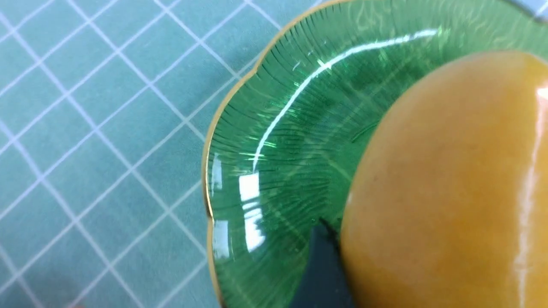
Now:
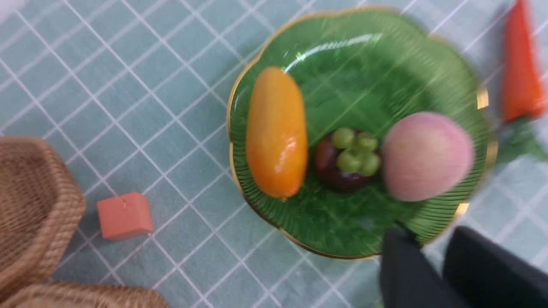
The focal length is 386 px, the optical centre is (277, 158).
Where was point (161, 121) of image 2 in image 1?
[109, 174]
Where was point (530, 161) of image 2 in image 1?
out of view
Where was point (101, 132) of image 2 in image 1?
[21, 193]
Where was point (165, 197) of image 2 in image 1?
[110, 301]
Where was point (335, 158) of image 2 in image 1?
hidden
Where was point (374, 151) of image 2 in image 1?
hidden
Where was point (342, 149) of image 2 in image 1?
hidden
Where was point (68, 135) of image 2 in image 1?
out of view
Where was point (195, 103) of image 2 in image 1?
[161, 144]
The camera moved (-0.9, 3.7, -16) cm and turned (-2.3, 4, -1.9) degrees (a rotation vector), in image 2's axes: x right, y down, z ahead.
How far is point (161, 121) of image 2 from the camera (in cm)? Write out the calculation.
In image 1: (109, 174)
Lens distortion: small
With the camera's turn undone = (109, 174) rotated by (2.3, -4, 1.9) degrees = (76, 153)
Disparity in x = 76 - 161 = -85 px
Pixels from centre = 76 - 277 = -201 px
Depth = (focal length * move right - pixels from centre * move ahead) / disparity = (386 * (-0.9) - (-201) * (-16)) / (-85) = (-347.4 - 3216) / (-85) = -3563.4 / (-85) = 41.9 cm
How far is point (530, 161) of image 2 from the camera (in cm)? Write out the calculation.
In image 1: out of view, so can't triangulate
Depth by eye ≈ 40.8 cm
